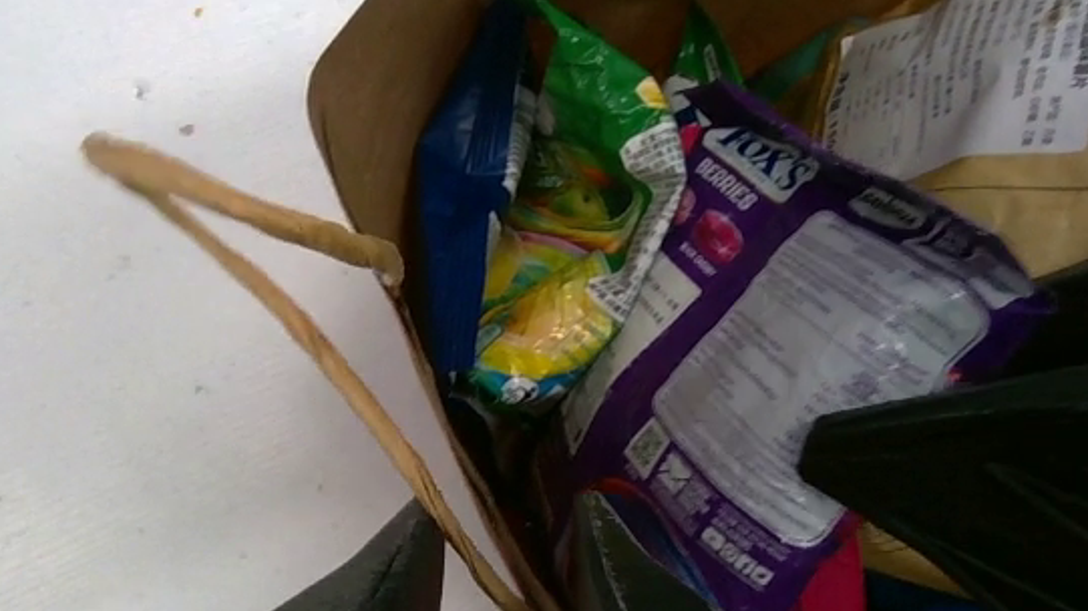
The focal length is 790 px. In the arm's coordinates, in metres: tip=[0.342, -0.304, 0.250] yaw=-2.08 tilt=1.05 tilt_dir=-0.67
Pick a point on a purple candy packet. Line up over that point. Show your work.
Purple candy packet: at (811, 290)
Where the gripper would land: (391, 512)
Gap right in the picture ~ 0.069 m
Gap up in the picture ~ 0.048 m
Picture right, in the arm's axes = (cos(yaw), sin(yaw)) = (cos(-2.08), sin(-2.08)) = (-0.487, -0.873)
Picture up, in the arm's axes = (-sin(yaw), cos(yaw)) = (0.873, -0.487)
Move = gap right * picture right + gap up * picture up = 0.069 * (-0.487, -0.873) + 0.048 * (0.873, -0.487) = (0.008, -0.084) m
Target = tip + move = (0.342, -0.304) + (0.008, -0.084) = (0.350, -0.388) m
Length of the move = sqrt(0.008**2 + (-0.084)**2) = 0.084 m
Lined up already (within 0.02 m)? 0.084 >= 0.02, so no
